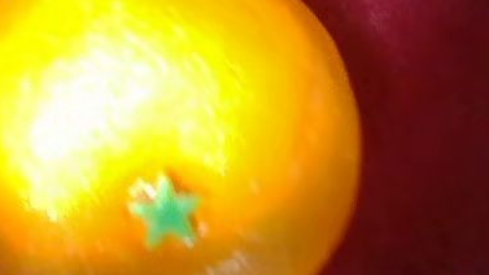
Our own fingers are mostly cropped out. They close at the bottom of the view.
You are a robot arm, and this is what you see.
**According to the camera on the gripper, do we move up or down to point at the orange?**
up

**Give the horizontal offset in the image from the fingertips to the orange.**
left 7 mm

